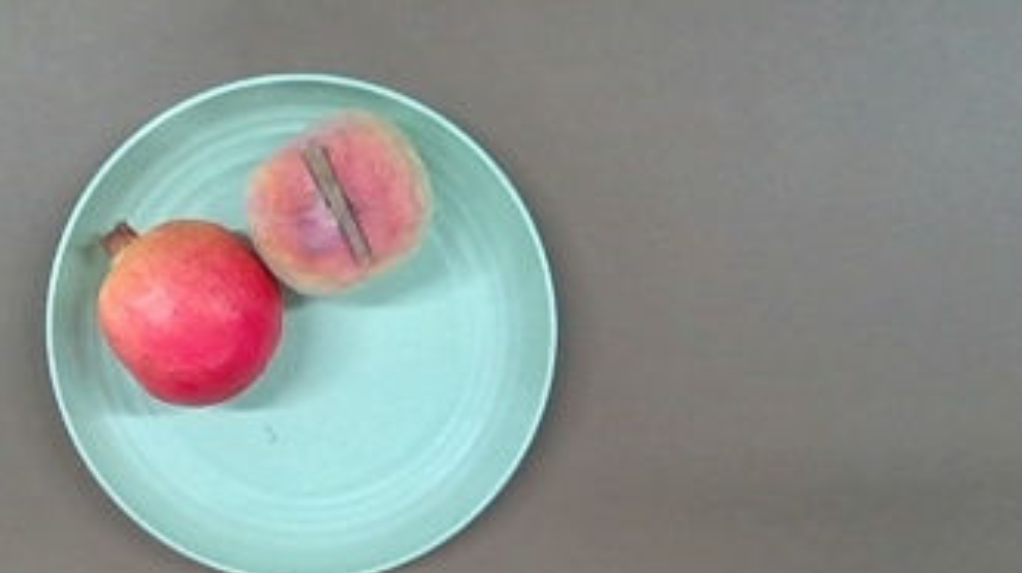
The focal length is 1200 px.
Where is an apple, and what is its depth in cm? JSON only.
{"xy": [187, 311], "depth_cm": 48.0}
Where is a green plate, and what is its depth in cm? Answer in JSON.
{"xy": [379, 450], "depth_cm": 56.2}
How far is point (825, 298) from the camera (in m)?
0.550
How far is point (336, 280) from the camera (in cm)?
49.4
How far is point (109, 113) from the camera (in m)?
0.542
